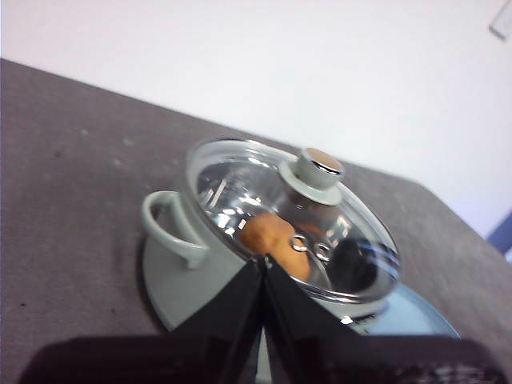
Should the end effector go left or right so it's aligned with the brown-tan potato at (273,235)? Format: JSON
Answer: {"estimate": "right"}
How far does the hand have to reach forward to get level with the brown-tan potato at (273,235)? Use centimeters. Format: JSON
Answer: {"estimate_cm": 21.9}
